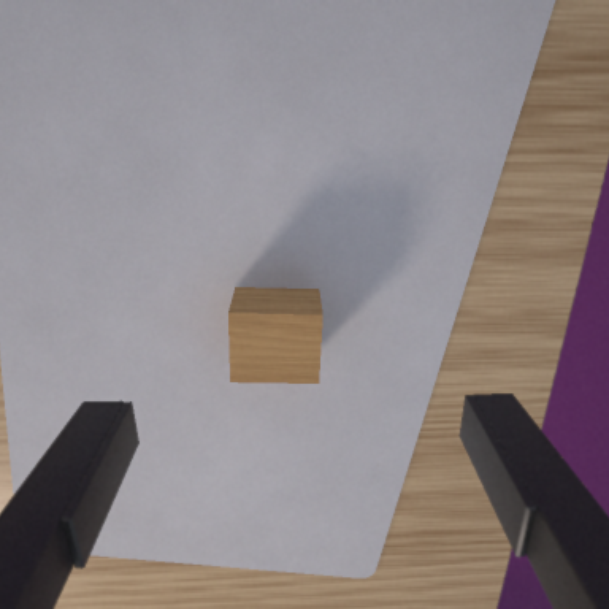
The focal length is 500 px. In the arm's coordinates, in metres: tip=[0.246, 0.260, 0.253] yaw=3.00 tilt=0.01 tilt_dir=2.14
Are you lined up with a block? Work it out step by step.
Block: at (275, 335)
Where the gripper would land: (294, 208)
Offset right in the picture ≈ -0.011 m
Offset up in the picture ≈ -0.058 m
Picture right, in the arm's axes = (cos(yaw), sin(yaw)) = (cos(3.00), sin(3.00)) = (-0.990, 0.141)
Picture up, in the arm's axes = (-sin(yaw), cos(yaw)) = (-0.141, -0.990)
Move = offset right × picture right + offset up × picture up = -0.011 × (-0.990, 0.141) + (-0.058) × (-0.141, -0.990) = (0.019, 0.056) m
Target = tip + move = (0.246, 0.260) + (0.019, 0.056) = (0.265, 0.316) m
Length of the move = √(0.019² + 0.056²) = 0.059 m
Lined up (within 0.02 m)? 0.059 ≥ 0.02, so no
